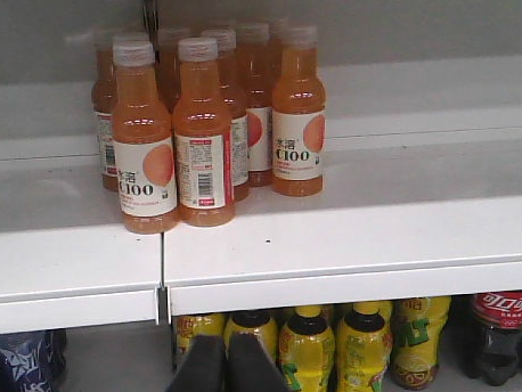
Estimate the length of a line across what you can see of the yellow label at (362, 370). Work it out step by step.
Real size ≈ 5.4 cm
Edge pixels: (338, 368), (384, 372)
Size in pixels = sqrt((384 - 338)^2 + (372 - 368)^2) = 46 px
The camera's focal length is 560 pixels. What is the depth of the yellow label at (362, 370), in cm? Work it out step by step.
Depth = focal length * real size / size in pixels = 560 * 5.4 / 46 = 65.7 cm
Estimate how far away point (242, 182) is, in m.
0.686
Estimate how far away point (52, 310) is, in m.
0.520
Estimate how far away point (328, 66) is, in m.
0.798
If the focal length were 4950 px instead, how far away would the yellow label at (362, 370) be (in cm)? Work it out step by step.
Depth = focal length * real size / size in pixels = 4950 * 5.4 / 46 = 581.1 cm
